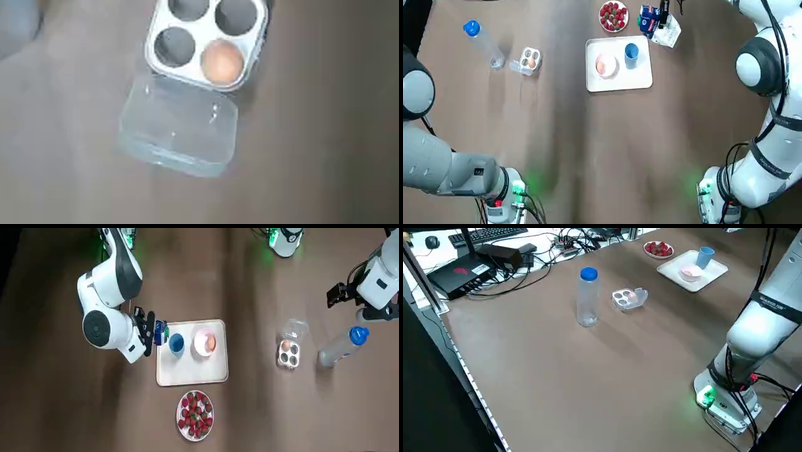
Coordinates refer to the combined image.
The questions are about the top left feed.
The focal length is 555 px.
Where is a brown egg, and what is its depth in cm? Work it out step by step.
Location: (225, 64)
Edge pixels: (207, 48), (237, 78)
Apparent size = √((237 − 207)² + (78 − 48)²) = 42 px
Actual size ≈ 4.0 cm
Depth = focal length × actual size ÷ apparent size = 555 × 4.0 ÷ 42 = 52.9 cm
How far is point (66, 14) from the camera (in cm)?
56.7
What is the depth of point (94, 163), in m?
0.61
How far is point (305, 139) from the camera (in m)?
0.58
